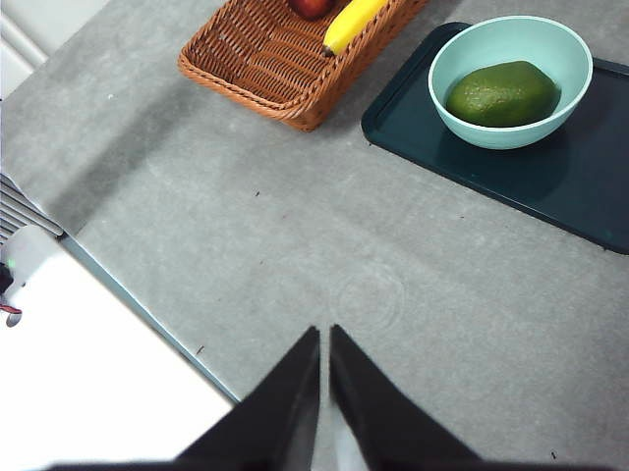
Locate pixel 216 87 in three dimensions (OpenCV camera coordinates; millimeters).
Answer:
(-105, -147, 444)

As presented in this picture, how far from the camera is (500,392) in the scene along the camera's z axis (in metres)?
0.30

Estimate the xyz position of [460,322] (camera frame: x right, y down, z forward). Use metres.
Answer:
(0.103, 0.066, 0.330)

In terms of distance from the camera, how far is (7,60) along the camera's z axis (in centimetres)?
125.8

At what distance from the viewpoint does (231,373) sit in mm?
365

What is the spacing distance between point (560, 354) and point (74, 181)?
535 millimetres

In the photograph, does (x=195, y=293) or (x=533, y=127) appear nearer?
(x=533, y=127)

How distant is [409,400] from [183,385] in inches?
13.12

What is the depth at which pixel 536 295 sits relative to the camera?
32.4 centimetres

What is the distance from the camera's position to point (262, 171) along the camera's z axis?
0.45 meters

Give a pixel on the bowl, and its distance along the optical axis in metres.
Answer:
(462, 59), 0.388 metres

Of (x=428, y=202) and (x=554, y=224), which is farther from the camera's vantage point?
(x=428, y=202)

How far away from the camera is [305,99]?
393 millimetres

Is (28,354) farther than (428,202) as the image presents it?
Yes

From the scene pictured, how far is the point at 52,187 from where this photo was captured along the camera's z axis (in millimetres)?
541

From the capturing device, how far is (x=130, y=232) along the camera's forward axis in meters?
0.47

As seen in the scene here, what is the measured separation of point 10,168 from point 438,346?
0.58m

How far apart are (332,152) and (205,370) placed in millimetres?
234

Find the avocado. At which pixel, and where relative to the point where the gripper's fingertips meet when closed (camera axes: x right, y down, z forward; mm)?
(503,93), offset (139, -139, 221)
